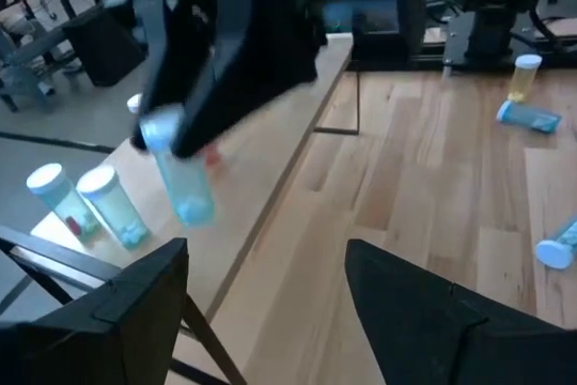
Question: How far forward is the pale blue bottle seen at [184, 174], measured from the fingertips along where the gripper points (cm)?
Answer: 7.3 cm.

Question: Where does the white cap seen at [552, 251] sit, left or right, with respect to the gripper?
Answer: Right.

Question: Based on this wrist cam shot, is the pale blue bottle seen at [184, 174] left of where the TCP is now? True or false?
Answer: True.

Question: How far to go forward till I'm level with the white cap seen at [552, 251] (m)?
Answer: 0.179 m.

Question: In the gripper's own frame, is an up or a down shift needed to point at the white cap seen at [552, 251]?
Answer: Down.

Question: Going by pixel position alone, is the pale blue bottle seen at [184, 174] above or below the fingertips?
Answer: Above.

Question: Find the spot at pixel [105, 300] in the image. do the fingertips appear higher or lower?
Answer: Higher.

